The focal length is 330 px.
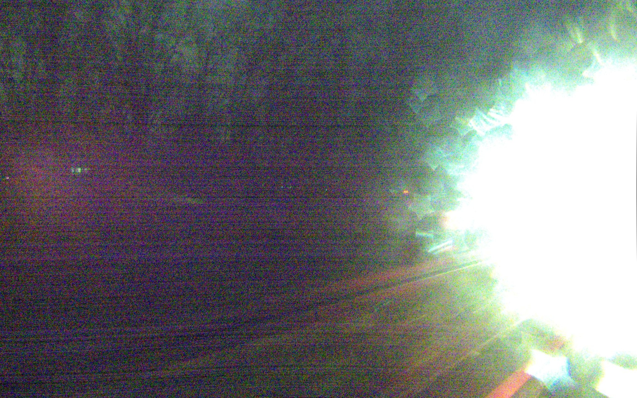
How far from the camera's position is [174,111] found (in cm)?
429

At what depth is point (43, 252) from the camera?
3.10 meters

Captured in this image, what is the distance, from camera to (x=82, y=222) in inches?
149

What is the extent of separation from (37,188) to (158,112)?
1.52m

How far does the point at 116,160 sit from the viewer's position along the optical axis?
4.15 meters

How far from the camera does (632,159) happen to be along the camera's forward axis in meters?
39.8

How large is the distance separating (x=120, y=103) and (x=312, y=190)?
2937 mm

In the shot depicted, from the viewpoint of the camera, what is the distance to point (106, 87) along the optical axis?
3660 millimetres

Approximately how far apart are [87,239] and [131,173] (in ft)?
3.12

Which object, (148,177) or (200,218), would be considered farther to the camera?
(200,218)

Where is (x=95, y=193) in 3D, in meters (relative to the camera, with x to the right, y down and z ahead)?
(-2.42, -0.01, 3.64)

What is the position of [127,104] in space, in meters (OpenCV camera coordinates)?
(-2.37, -1.11, 4.19)

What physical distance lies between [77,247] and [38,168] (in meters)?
0.98

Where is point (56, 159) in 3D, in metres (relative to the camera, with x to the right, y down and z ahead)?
(-2.83, -0.38, 3.62)

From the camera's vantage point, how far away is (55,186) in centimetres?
322

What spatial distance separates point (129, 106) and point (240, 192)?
70.9 inches

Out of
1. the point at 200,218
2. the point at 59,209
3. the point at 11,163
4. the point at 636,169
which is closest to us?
the point at 11,163

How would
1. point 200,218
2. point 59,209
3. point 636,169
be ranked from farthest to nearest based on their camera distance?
point 636,169, point 200,218, point 59,209

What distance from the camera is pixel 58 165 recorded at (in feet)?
11.2

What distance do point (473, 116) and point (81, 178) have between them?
35.5 m

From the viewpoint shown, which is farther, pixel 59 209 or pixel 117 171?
pixel 59 209

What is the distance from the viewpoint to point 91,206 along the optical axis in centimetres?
357

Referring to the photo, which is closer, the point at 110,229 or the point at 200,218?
the point at 110,229
